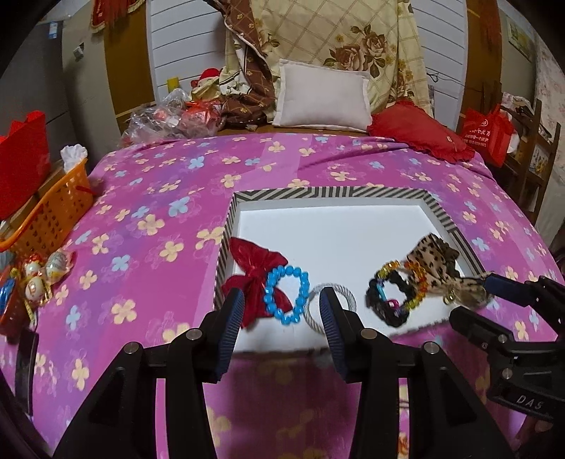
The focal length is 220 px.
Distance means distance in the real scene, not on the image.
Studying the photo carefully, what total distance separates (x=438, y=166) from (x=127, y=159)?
0.96m

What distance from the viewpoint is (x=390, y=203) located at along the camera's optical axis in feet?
1.10

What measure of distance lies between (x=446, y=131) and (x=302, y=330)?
0.81 meters

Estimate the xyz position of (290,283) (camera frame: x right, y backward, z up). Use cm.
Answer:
(0.8, -23.8, -5.2)

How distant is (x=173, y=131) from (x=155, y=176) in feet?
1.29

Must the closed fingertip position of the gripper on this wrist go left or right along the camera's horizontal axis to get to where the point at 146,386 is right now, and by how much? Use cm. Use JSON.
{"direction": "left", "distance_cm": 4.8}

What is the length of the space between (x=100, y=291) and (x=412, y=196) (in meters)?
0.52

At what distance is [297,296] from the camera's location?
0.23m

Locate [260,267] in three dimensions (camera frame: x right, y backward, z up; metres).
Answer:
(-0.024, -0.233, -0.033)

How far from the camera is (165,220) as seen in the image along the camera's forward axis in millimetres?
320

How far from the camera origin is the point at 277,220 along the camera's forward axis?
0.31 meters

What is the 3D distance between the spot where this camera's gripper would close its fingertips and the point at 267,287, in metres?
0.09

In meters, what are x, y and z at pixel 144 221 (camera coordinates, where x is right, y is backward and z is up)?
(-0.227, -0.305, 0.025)

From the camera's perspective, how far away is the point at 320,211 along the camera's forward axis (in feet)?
1.07

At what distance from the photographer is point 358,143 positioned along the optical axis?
53.2 centimetres

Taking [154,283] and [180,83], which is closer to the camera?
[154,283]

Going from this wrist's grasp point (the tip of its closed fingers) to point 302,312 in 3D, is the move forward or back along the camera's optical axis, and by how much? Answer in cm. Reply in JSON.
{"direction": "forward", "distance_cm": 7.9}

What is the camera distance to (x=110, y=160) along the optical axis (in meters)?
0.53

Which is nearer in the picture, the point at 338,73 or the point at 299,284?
the point at 299,284

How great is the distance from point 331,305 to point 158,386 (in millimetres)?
192

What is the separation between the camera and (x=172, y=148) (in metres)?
0.59

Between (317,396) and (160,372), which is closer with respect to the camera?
(160,372)

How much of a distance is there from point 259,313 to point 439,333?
20.2cm

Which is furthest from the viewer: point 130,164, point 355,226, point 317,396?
point 130,164

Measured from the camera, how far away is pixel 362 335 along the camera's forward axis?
0.07 meters

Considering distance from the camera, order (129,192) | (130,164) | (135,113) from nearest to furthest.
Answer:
(129,192) < (130,164) < (135,113)

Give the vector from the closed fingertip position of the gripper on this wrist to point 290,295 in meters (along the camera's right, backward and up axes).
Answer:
(0.009, -0.096, -0.028)
